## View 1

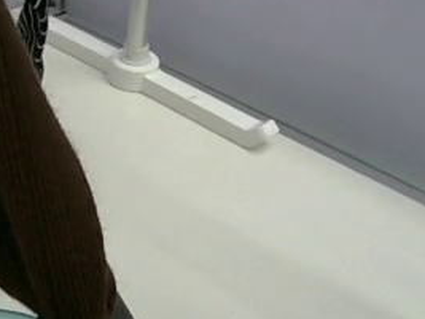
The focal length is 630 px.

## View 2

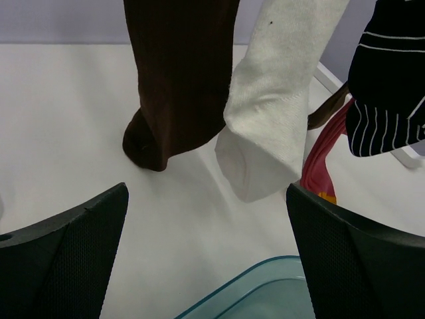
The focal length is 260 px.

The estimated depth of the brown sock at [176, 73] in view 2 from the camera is 19.1 centimeters.
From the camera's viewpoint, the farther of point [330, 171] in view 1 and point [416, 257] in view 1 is point [330, 171] in view 1.
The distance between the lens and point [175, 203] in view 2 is 29.0 centimeters.
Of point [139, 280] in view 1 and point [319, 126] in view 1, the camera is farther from point [319, 126] in view 1.
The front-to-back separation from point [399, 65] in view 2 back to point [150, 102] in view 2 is 4.8 centimeters.
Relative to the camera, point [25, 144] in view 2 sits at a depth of 28.2 centimeters.
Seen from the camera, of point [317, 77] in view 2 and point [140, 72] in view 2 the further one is point [317, 77] in view 2.
